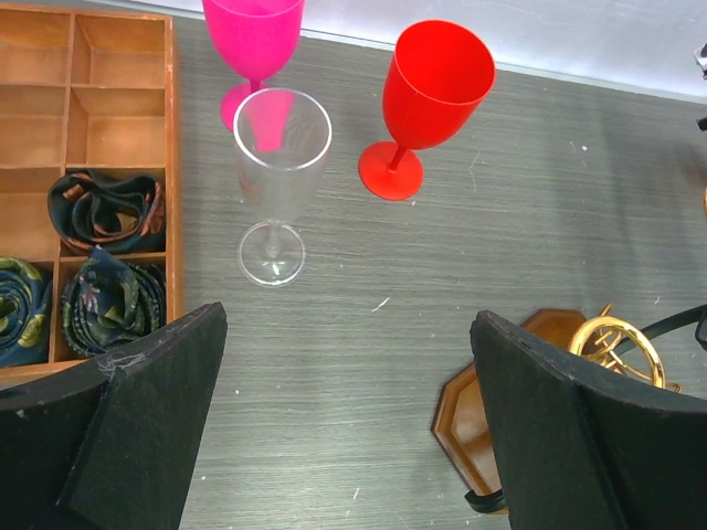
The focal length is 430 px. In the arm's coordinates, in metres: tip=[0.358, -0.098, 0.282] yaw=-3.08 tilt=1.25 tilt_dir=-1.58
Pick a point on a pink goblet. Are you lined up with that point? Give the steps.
Pink goblet: pixel (254, 33)
Going straight down, the gripper lands at: (289, 385)
Offset right in the picture ≈ -0.053 m
Offset up in the picture ≈ 0.242 m
Picture right, in the arm's axes = (cos(yaw), sin(yaw)) = (cos(-3.08), sin(-3.08)) = (-0.998, -0.062)
Picture up, in the arm's axes = (-sin(yaw), cos(yaw)) = (0.062, -0.998)
Move = offset right * picture right + offset up * picture up = -0.053 * (-0.998, -0.062) + 0.242 * (0.062, -0.998) = (0.068, -0.238) m
Target = tip + move = (0.358, -0.098) + (0.068, -0.238) = (0.426, -0.336) m
Distance to move = sqrt(0.068^2 + (-0.238)^2) = 0.248 m
Lined up (within 0.02 m)? 0.248 >= 0.02, so no
